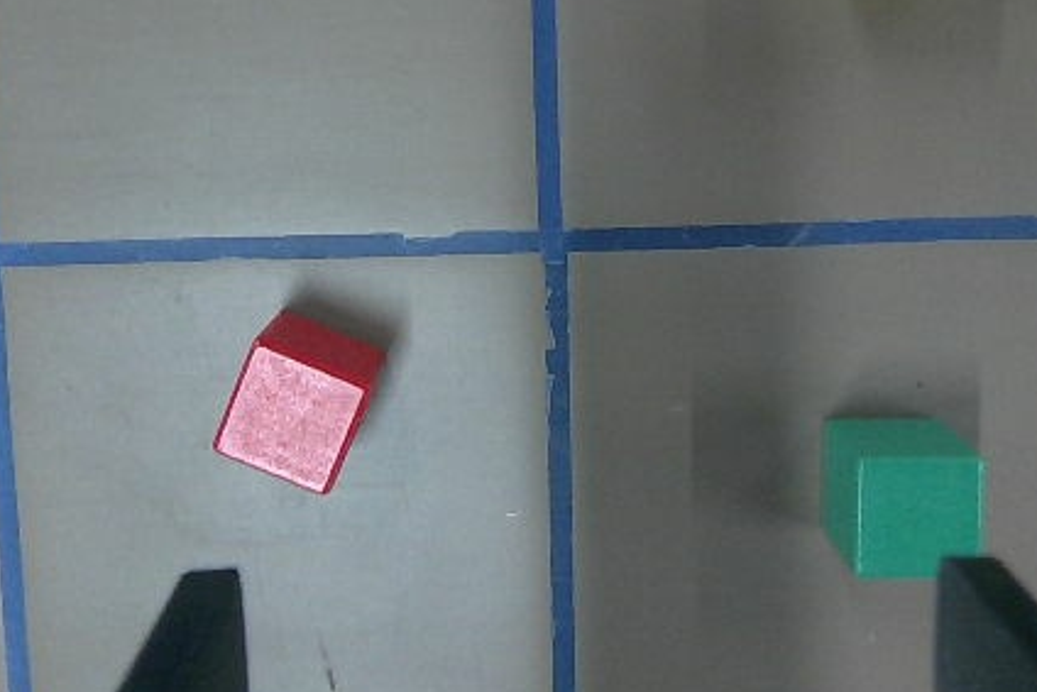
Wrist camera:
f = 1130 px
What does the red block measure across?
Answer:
That'd be about 4.9 centimetres.
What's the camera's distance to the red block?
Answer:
Looks like 43.4 centimetres.
